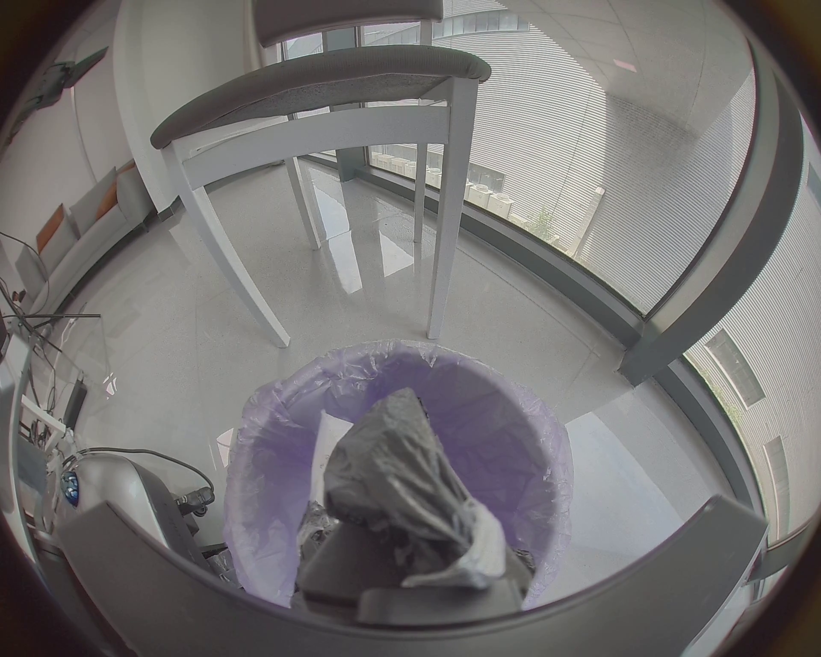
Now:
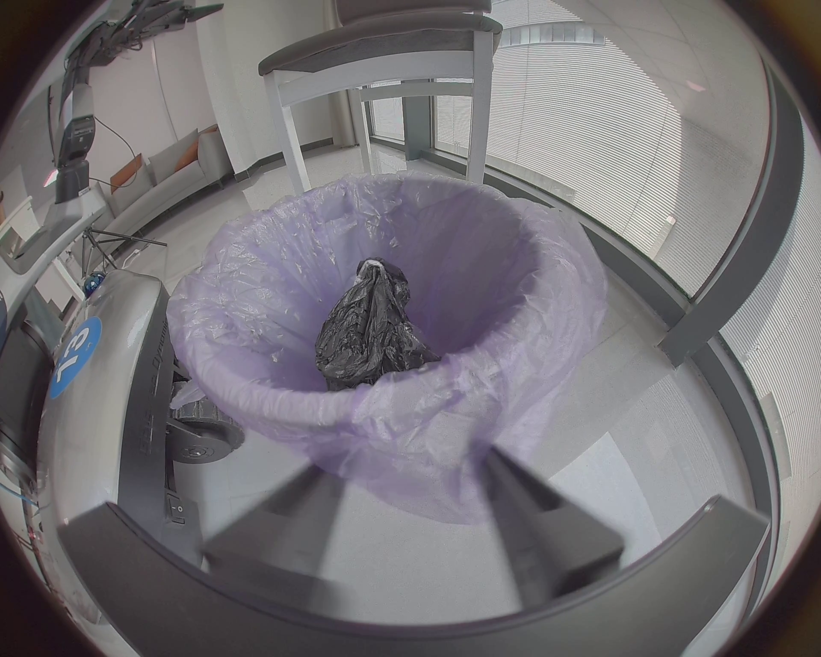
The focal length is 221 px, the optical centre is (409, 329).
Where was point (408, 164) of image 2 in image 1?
[343, 186]
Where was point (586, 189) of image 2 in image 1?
[538, 213]
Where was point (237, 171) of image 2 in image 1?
[160, 209]
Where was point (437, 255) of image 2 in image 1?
[445, 428]
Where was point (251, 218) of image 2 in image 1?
[232, 451]
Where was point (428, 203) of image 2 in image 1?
[429, 380]
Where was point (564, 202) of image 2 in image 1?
[516, 226]
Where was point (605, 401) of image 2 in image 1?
[579, 442]
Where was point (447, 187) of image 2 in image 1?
[452, 368]
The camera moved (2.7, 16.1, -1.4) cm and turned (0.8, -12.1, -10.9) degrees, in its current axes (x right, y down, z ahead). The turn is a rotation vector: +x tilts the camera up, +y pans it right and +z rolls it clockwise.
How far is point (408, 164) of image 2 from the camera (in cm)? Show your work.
Same point in image 1: (343, 186)
Lens distortion: too large to triangulate
Depth ~ 104.9 cm
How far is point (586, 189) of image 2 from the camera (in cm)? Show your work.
Same point in image 1: (538, 213)
Lens distortion: too large to triangulate
Depth ~ 45.9 cm
